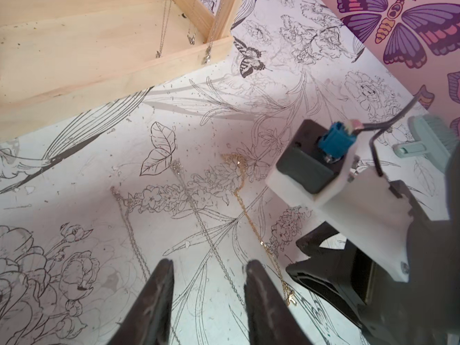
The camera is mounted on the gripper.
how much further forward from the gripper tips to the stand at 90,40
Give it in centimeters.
26.8 cm
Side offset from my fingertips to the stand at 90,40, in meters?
Left by 0.158 m
